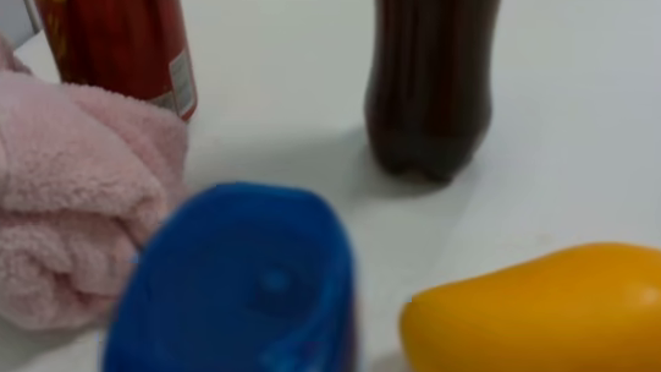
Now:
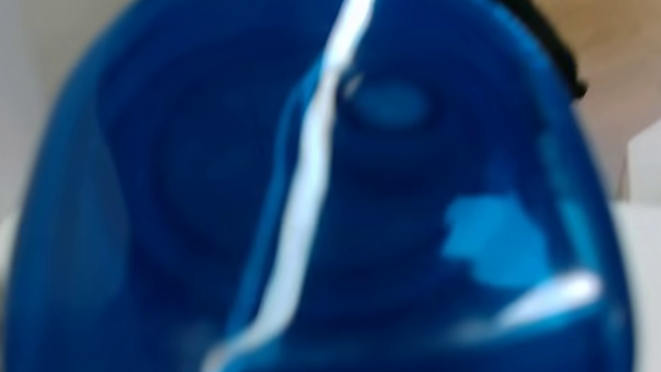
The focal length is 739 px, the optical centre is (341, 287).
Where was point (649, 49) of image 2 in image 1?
out of view
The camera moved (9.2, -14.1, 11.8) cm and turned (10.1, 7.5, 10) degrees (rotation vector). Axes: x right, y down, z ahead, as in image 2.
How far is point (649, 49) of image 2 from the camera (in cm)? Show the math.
Same point in image 1: out of view, so can't triangulate
Depth by eye ~ 245.6 cm
